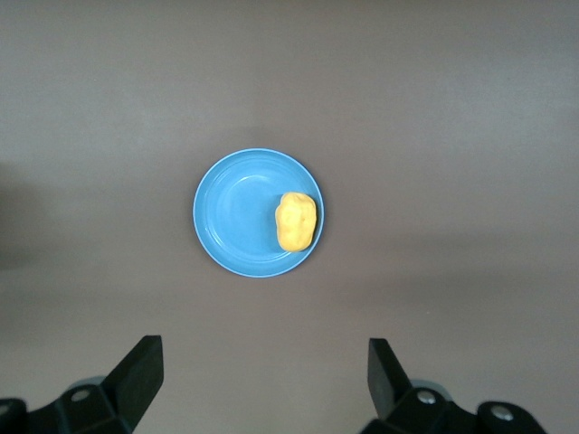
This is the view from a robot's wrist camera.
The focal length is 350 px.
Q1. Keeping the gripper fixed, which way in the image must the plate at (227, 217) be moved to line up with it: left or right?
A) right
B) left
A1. A

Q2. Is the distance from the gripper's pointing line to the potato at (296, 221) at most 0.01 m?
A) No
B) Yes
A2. A

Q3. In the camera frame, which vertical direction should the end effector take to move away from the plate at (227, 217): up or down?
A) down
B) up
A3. A

